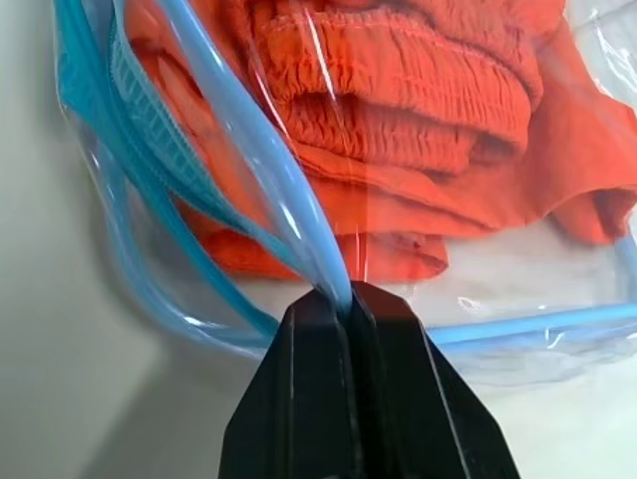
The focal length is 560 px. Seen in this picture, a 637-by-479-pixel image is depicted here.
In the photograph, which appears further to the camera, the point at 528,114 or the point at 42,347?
the point at 528,114

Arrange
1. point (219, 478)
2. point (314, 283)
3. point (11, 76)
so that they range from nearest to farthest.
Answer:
point (219, 478)
point (314, 283)
point (11, 76)

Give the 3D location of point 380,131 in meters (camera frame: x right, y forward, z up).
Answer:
(0.015, 0.131, 0.025)

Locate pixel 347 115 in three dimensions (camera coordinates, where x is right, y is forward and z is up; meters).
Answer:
(0.007, 0.128, 0.028)

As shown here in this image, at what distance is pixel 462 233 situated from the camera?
0.480 ft

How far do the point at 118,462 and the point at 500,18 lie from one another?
0.491 feet

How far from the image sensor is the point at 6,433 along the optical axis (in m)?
0.091

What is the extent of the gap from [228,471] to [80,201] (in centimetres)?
7.7

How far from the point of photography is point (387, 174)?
131 mm

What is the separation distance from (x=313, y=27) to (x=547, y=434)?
123 mm

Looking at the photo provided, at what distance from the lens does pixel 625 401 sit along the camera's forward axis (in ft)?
0.576

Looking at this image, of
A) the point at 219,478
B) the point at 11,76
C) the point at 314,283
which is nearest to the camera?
the point at 219,478

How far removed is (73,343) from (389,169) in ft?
0.255

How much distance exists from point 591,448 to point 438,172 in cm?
9.3

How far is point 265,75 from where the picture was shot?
12.2 centimetres

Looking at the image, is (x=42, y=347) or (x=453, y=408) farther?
(x=42, y=347)

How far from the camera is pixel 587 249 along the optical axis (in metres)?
0.201

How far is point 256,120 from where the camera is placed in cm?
8.5

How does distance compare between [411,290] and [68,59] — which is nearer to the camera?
[68,59]

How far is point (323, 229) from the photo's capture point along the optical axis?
0.084 meters

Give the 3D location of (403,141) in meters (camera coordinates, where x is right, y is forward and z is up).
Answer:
(0.020, 0.134, 0.023)

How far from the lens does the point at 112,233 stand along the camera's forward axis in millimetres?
112
